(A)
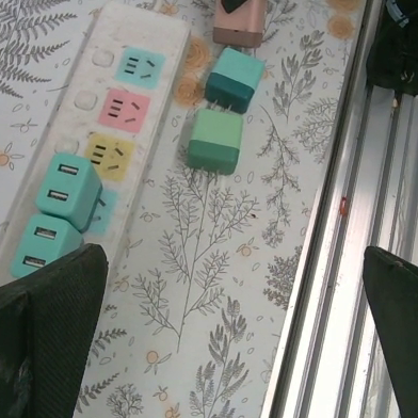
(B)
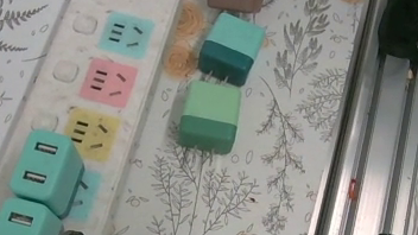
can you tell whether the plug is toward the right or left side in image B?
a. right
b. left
b
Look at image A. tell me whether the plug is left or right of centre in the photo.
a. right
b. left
b
